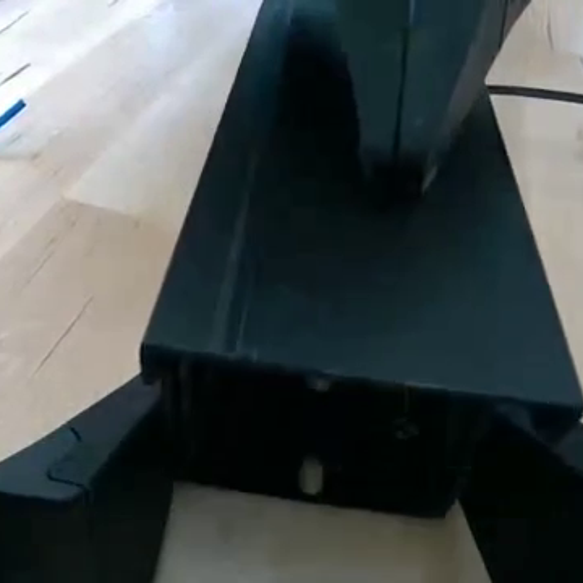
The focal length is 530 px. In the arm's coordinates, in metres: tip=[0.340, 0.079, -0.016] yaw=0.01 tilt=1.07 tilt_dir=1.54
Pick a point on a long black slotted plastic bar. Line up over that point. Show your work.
Long black slotted plastic bar: at (360, 324)
Spot straight below the gripper: (317, 388)
Offset right in the image: about 0.002 m
Offset up in the image: about -0.009 m, ignoring height (the point only appears above the landing spot because of the viewpoint)
Image right, in the arm's axes = (cos(yaw), sin(yaw)) = (cos(0.01), sin(0.01)) = (1.000, 0.010)
Image up, in the arm's axes = (-sin(yaw), cos(yaw)) = (-0.010, 1.000)
Move = offset right * image right + offset up * image up = 0.002 * (1.000, 0.010) + (-0.009) * (-0.010, 1.000) = (0.002, -0.009) m
New position = tip + move = (0.340, 0.079) + (0.002, -0.009) = (0.342, 0.070) m
Distance to move = sqrt(0.002^2 + (-0.009)^2) = 0.009 m
Lined up to begin with (within 0.02 m)? 0.009 < 0.02, so yes
